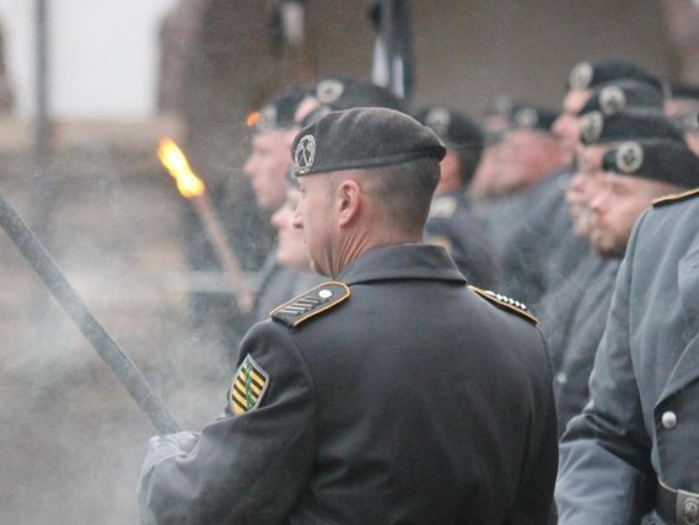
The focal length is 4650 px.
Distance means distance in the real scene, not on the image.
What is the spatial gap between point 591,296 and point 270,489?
16.7 ft

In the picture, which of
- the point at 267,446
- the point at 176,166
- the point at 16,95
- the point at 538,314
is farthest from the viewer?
the point at 16,95

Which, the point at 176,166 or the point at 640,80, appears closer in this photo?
the point at 176,166

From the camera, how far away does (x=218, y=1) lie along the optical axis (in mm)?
37975

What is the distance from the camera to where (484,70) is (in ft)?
141

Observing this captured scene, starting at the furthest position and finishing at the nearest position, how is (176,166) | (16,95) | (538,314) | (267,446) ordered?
(16,95)
(538,314)
(176,166)
(267,446)

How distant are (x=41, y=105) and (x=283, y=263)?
2548 cm

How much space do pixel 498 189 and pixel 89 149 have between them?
541 inches

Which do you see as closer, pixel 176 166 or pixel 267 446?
pixel 267 446

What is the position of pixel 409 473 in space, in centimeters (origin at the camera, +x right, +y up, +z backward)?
(10, -34, -759)

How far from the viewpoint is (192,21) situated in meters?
37.4

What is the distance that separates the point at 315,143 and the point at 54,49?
97.9ft

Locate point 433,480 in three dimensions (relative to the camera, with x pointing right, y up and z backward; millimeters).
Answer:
(137, -356, -7621)

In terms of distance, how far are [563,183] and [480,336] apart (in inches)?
403

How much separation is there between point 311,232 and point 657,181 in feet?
13.7

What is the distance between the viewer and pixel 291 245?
11.5 metres

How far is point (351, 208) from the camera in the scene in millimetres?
7869

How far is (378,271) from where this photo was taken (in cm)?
775

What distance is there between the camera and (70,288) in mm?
8014

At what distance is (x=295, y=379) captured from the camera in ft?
24.5

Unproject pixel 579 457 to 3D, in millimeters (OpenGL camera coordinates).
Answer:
(406, -345, -8219)

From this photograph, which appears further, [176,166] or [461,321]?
[176,166]

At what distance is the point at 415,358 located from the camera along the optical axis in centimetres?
765
